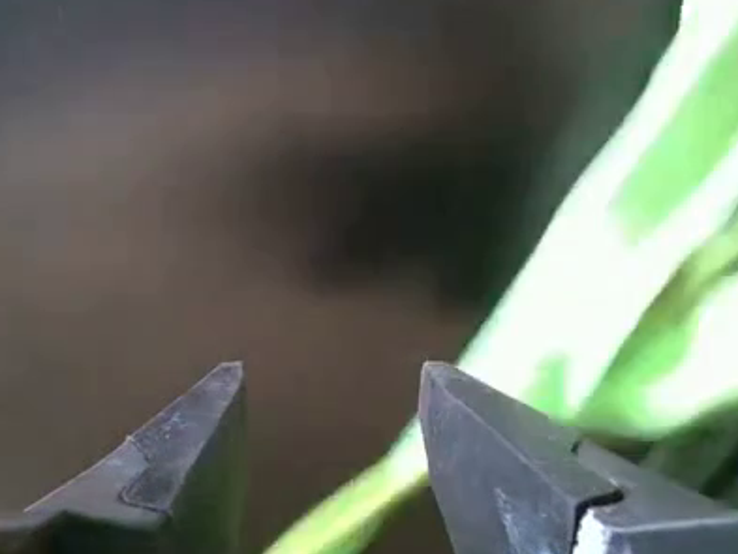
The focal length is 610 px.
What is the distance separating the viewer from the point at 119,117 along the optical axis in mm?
123

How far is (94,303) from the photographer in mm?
140

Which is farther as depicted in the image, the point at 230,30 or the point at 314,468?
the point at 314,468

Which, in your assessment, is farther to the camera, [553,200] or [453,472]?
[553,200]

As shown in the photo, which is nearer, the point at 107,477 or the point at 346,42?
the point at 107,477

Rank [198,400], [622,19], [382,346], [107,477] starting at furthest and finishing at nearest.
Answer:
[382,346] → [622,19] → [198,400] → [107,477]

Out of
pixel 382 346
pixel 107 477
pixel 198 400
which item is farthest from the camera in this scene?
pixel 382 346

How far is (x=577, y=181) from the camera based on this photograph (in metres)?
0.12

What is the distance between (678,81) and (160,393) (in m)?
0.12

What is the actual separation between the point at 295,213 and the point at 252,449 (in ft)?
0.20

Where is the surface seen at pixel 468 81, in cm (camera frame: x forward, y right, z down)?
(11.4, 1.8, -3.6)

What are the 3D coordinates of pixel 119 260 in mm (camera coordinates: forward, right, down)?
(135, -58, -4)

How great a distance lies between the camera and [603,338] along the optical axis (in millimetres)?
114

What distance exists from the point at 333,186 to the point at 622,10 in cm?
5.8

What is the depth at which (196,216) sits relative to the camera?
0.13 meters

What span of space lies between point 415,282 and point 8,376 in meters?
0.11

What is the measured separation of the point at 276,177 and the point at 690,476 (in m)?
0.10

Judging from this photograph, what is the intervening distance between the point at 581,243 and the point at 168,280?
86mm

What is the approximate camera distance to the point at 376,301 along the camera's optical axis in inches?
5.18

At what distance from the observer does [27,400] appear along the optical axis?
0.502ft

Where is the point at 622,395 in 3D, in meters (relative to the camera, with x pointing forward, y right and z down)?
(0.116, 0.045, 0.021)

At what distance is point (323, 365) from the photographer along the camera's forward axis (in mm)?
139

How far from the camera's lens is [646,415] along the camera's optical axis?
4.54 inches
